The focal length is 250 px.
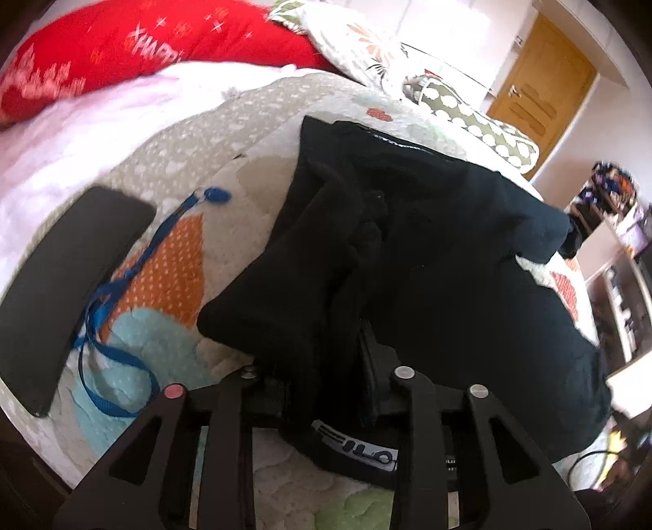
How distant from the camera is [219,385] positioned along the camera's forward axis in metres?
0.072

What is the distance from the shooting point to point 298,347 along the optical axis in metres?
0.082

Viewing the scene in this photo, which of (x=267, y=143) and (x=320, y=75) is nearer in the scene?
(x=267, y=143)

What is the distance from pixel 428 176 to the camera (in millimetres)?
239

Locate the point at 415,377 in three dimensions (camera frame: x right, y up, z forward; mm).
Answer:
(31, -37, 74)

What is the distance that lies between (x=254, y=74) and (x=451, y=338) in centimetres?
49.8

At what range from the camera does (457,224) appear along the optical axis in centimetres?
20.8

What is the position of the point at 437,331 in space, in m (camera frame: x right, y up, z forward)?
(0.072, -0.041, 0.143)

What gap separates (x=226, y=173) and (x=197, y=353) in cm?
14.4

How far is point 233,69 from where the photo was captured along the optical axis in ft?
1.197

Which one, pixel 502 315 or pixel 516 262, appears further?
pixel 516 262

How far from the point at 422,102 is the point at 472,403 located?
0.680 m

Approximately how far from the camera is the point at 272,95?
1.011ft

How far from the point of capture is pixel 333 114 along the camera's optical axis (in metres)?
0.318

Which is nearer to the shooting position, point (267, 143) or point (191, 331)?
point (191, 331)

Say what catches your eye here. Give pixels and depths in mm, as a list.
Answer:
- quilt (171,285): 118 mm
- black pants (448,253): 184 mm
- blue lanyard (117,289): 103 mm

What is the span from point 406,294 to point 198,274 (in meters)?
0.125

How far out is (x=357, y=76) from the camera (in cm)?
47.7
